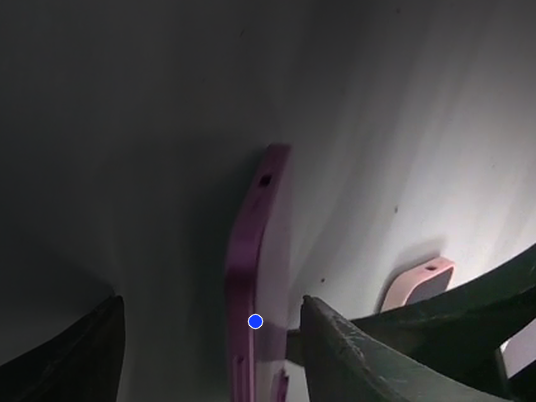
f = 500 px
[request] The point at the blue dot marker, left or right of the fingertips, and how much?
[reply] 12 millimetres to the right
